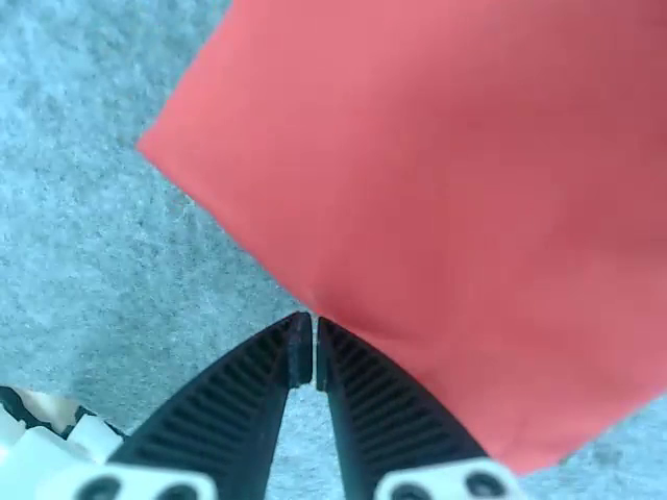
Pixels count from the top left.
more distant of the surface at (186, 398) / the surface at (561, 26): The surface at (561, 26)
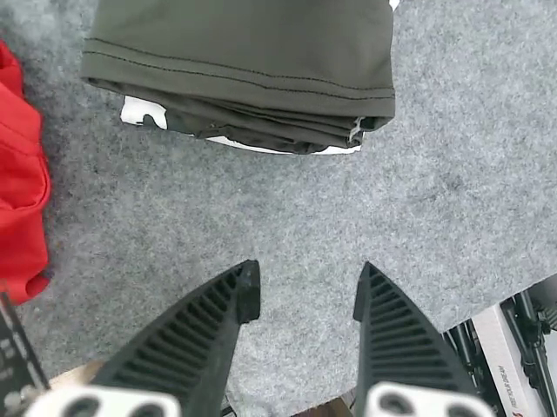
more distant of the surface at (170, 401) / the surface at (497, 31): The surface at (497, 31)
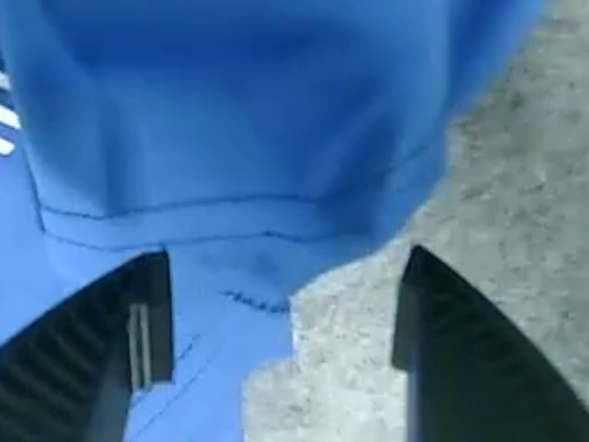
more distant of the surface at (364, 368) / the surface at (449, 413): The surface at (364, 368)
